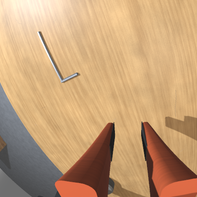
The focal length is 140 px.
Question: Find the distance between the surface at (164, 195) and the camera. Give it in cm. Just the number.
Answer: 4.2

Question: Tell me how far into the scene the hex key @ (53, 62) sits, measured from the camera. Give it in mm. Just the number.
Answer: 177

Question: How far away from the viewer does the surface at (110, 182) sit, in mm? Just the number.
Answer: 267

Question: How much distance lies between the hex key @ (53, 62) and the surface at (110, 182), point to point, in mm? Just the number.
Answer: 257

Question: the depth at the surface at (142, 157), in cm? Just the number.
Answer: 21.6

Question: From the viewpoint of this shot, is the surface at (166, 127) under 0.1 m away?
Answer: No.

